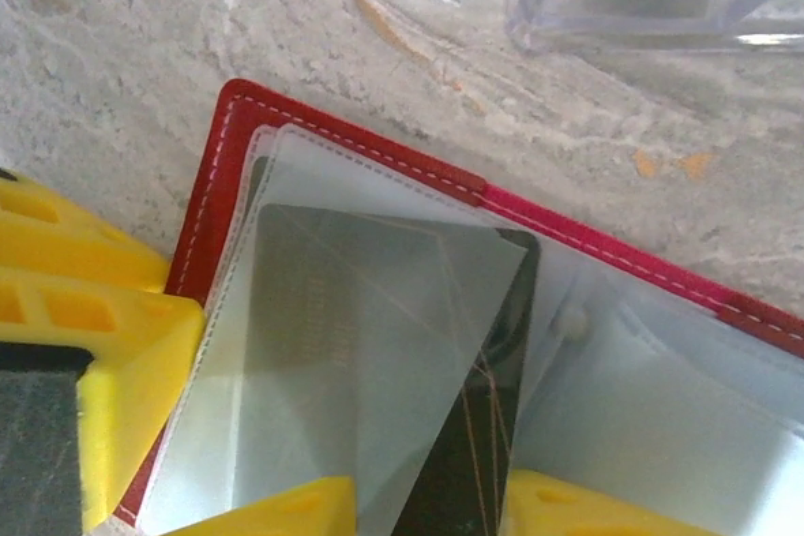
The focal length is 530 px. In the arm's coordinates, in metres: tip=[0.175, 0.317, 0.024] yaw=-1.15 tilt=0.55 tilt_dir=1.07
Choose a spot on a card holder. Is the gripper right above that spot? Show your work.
Card holder: at (202, 229)
Where the gripper would land: (430, 496)
Gap right in the image ≈ -0.051 m
Gap up in the image ≈ 0.052 m
Image right, in the arm's axes = (cos(yaw), sin(yaw)) = (cos(-1.15), sin(-1.15)) = (0.408, -0.913)
Image up, in the arm's axes = (-sin(yaw), cos(yaw)) = (0.913, 0.408)
Move = gap right × image right + gap up × image up = -0.051 × (0.408, -0.913) + 0.052 × (0.913, 0.408) = (0.027, 0.068) m
Target = tip + move = (0.175, 0.317) + (0.027, 0.068) = (0.202, 0.385) m
Length of the move = √(0.027² + 0.068²) = 0.073 m
Lined up (within 0.02 m)? 0.073 ≥ 0.02, so no
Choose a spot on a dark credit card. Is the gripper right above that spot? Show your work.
Dark credit card: at (459, 516)
Where the gripper would land: (430, 496)
Gap right in the image ≈ 0.005 m
Gap up in the image ≈ -0.002 m
Image right, in the arm's axes = (cos(yaw), sin(yaw)) = (cos(-1.15), sin(-1.15)) = (0.408, -0.913)
Image up, in the arm's axes = (-sin(yaw), cos(yaw)) = (0.913, 0.408)
Move = gap right × image right + gap up × image up = 0.005 × (0.408, -0.913) + (-0.002) × (0.913, 0.408) = (0.000, -0.005) m
Target = tip + move = (0.175, 0.317) + (0.000, -0.005) = (0.175, 0.312) m
Length of the move = √(0.000² + (-0.005)²) = 0.005 m
Lined up (within 0.02 m)? 0.005 < 0.02, so yes
